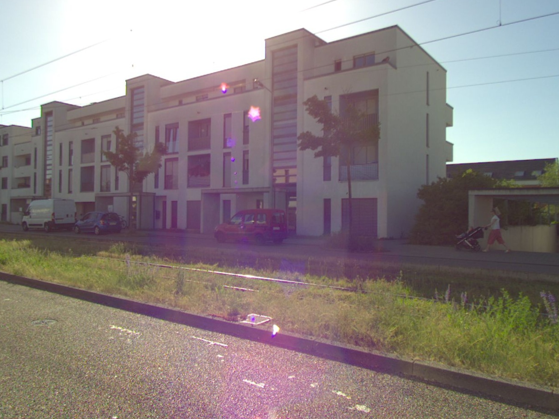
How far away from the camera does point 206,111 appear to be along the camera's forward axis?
34088 mm

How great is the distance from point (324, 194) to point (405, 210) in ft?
16.5

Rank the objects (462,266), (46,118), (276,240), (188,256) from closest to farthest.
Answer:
(462,266) < (188,256) < (276,240) < (46,118)

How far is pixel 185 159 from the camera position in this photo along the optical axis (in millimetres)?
35304

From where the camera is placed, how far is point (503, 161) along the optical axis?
234 feet

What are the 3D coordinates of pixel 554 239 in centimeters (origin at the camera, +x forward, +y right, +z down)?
(3656, 2073, 217)

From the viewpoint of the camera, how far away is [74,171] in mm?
44381

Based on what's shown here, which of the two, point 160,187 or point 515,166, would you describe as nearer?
point 160,187

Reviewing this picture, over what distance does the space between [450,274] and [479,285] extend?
202 cm

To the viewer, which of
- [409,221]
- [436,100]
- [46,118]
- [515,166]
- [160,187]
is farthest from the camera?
[515,166]

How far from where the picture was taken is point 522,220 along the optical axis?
28.7 meters

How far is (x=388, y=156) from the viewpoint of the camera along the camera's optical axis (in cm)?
2635

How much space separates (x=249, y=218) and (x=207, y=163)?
14.7m

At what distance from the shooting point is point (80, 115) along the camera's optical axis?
152 ft

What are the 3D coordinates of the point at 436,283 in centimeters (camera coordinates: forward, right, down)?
(976, 323, 149)

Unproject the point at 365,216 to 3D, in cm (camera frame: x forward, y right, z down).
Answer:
(2698, 492, 35)

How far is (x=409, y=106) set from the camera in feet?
96.1

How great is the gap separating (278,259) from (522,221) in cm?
2001

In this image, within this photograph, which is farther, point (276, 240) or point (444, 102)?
point (444, 102)

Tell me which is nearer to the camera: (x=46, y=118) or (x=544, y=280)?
(x=544, y=280)

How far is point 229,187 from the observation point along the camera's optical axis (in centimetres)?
3288

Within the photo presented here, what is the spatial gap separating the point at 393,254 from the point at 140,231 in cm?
2126

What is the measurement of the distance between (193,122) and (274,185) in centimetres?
928
